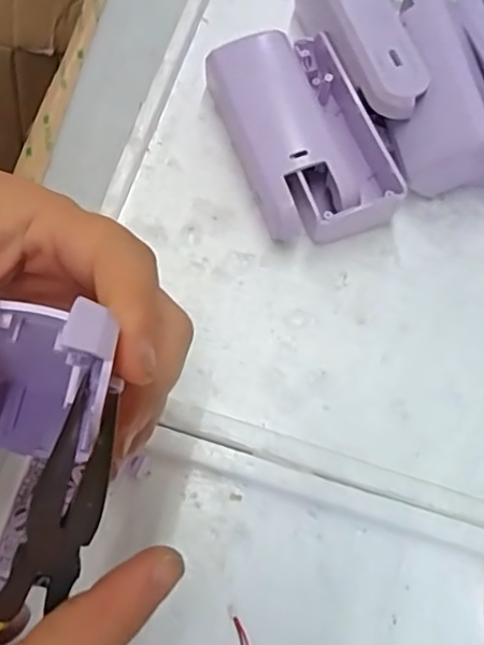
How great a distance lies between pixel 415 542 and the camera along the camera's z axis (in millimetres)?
262

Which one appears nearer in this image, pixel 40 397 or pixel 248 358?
pixel 40 397

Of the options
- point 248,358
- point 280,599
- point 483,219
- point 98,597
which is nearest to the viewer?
point 98,597

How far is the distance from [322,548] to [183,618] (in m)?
0.064

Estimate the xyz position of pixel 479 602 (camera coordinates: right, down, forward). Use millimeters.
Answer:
(94, 112, 255)

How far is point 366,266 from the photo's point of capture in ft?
1.001

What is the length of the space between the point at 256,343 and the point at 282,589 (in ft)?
0.347

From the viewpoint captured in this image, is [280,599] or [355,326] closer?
[280,599]

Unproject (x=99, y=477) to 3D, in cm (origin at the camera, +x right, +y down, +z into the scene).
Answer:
(-3.5, 3.8, 14.8)

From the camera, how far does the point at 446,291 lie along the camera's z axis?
11.86 inches

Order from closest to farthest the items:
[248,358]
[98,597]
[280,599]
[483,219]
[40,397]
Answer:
[98,597], [40,397], [280,599], [248,358], [483,219]

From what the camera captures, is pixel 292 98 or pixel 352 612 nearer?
pixel 352 612

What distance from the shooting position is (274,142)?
0.293m

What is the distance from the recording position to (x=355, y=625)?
0.252 m

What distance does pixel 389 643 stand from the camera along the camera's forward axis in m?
0.250

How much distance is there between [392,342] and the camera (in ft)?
0.958

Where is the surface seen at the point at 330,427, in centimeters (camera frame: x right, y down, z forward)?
(3.9, 4.6, 27.6)

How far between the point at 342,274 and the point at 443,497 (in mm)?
109

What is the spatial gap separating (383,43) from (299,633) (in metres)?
0.264

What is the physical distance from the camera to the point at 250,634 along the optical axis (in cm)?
24.4

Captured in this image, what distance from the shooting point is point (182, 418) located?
0.266 metres

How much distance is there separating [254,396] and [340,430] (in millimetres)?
41

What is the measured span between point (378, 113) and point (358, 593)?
215 mm
